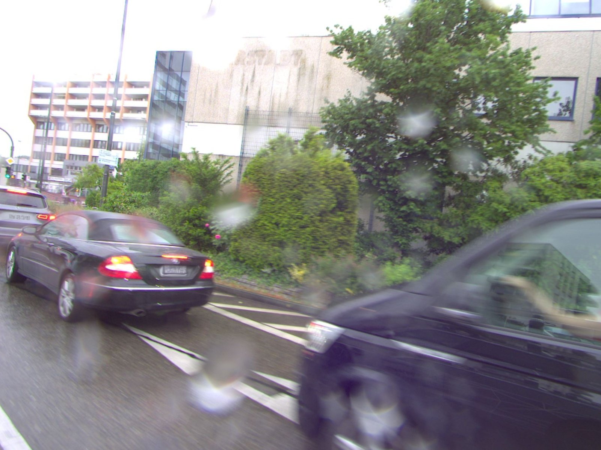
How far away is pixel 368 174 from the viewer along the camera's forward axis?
555 inches

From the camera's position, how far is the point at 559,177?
10572mm

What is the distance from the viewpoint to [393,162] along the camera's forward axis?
13.0 meters

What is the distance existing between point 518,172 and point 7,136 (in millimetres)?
33084

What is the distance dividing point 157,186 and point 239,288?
1385cm

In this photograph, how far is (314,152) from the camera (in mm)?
8585

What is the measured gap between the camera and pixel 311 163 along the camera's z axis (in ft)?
27.2

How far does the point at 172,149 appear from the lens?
34287 mm

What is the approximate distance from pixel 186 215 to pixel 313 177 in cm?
452

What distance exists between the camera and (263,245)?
872cm

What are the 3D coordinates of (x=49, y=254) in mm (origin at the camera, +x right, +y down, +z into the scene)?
(-3648, 424, 5659)

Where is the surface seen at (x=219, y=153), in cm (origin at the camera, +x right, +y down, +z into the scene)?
(-436, -375, 2063)

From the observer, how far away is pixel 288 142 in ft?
28.9

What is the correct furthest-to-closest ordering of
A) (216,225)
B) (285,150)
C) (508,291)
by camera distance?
1. (216,225)
2. (285,150)
3. (508,291)

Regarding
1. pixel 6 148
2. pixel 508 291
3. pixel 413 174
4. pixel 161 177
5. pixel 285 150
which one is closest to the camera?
pixel 508 291

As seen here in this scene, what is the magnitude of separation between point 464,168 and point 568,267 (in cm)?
1216

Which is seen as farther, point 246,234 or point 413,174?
point 413,174

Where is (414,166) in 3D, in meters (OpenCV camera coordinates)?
(4.17, -2.07, 13.37)

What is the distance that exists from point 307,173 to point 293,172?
0.35 meters

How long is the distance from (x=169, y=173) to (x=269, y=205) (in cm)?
1164

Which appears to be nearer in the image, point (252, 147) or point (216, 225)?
point (216, 225)

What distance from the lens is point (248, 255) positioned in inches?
353

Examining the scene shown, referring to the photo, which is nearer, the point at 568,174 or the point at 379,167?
the point at 568,174
